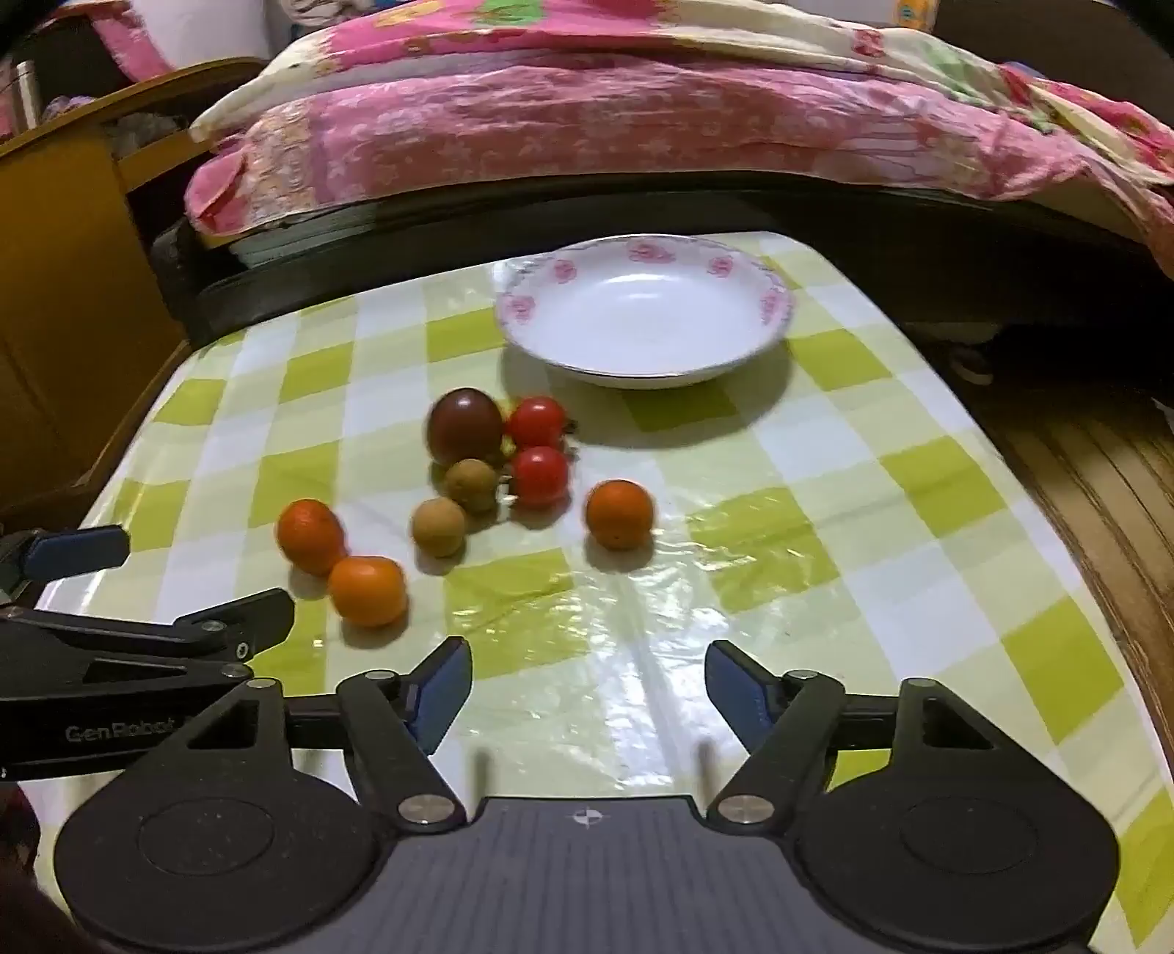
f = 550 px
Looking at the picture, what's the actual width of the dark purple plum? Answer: 4.0 centimeters
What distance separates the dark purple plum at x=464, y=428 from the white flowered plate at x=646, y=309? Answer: 16.5 centimeters
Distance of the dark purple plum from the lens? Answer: 25.1 centimeters
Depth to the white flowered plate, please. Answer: 34.4 centimeters
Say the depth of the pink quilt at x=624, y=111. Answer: 34.1 centimeters
